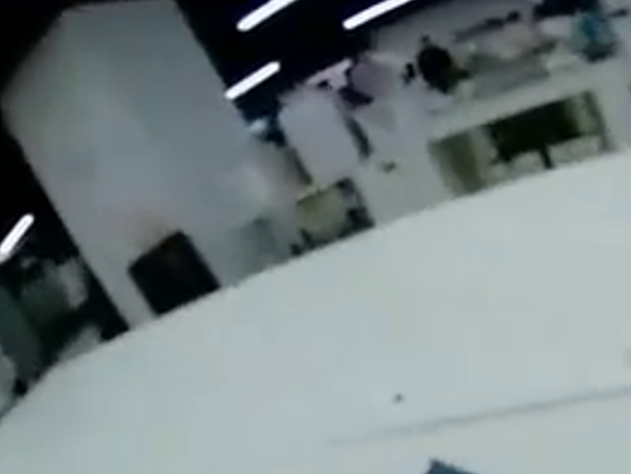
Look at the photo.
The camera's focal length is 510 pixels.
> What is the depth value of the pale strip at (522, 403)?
321 mm
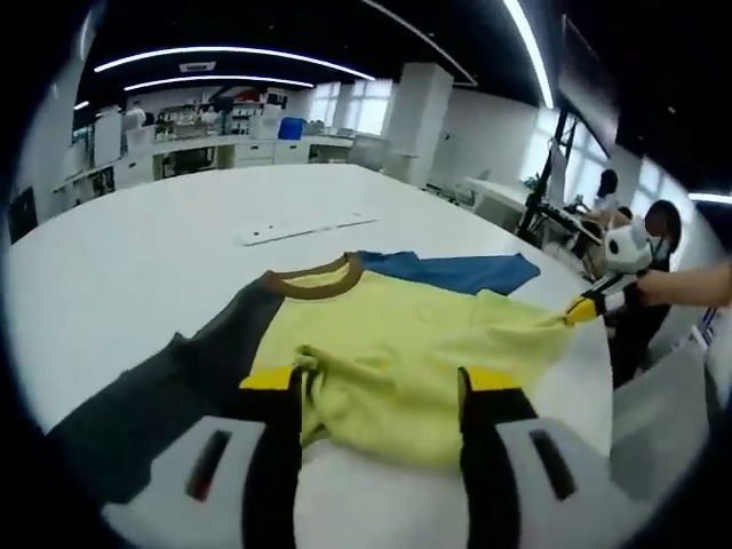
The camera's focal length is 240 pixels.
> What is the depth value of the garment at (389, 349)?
222 mm
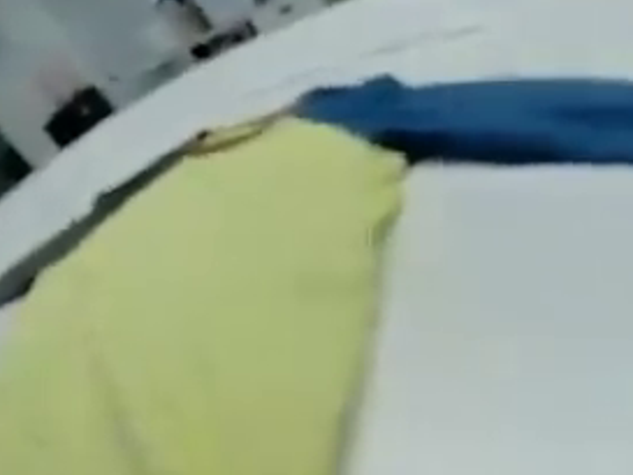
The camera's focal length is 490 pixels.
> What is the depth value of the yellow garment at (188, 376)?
195 mm
